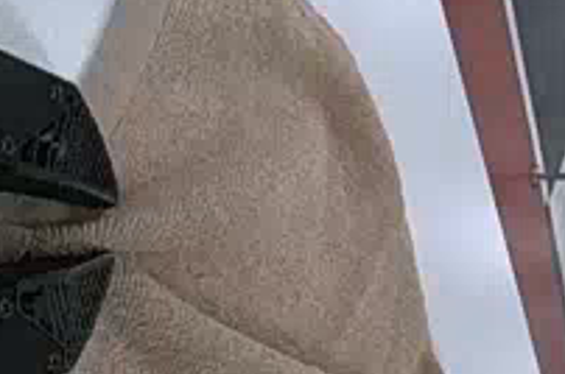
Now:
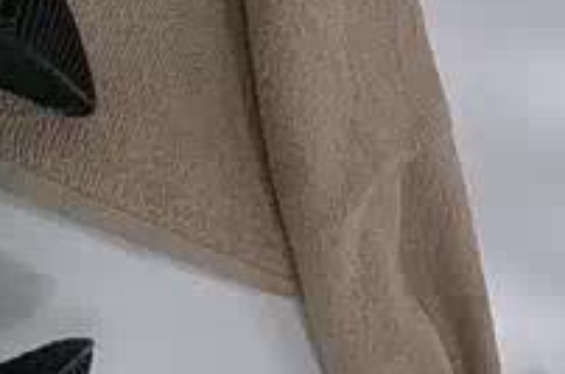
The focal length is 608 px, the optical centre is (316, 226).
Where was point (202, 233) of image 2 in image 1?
out of view
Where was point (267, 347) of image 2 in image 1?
out of view
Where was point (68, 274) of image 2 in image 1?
out of view
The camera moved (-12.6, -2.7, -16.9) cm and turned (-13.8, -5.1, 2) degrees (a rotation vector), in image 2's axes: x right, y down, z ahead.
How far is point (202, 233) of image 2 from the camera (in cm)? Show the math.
Same point in image 1: out of view, so can't triangulate
Estimated depth ≈ 23.3 cm
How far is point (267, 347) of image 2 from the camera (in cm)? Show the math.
Same point in image 1: out of view, so can't triangulate
Estimated depth ≈ 27.9 cm
